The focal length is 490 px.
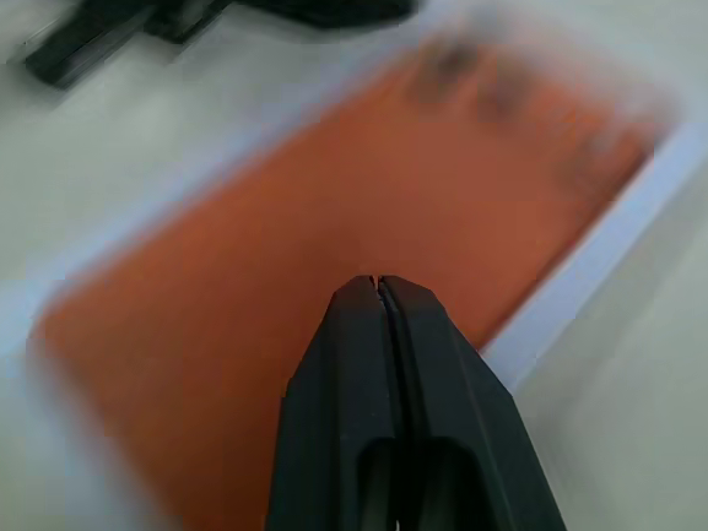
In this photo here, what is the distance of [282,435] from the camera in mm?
62

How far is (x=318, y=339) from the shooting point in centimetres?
7.7

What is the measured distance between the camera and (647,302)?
151 mm

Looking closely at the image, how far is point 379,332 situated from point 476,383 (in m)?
0.016

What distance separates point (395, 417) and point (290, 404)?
14 mm

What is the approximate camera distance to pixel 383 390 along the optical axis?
0.064 meters

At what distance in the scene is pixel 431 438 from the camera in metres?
0.059

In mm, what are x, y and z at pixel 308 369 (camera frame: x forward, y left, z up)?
(70, 7, -15)

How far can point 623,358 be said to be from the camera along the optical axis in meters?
0.143

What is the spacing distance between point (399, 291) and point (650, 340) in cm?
10.4

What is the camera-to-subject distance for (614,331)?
146 mm

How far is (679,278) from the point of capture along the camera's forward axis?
15.5 cm

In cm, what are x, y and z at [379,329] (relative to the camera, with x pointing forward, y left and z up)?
(7.4, -0.4, -1.0)

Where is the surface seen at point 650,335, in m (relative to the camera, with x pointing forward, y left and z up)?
(0.147, -0.088, -0.021)

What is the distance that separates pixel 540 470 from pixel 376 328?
0.028 meters

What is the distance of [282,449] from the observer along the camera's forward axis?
60 millimetres
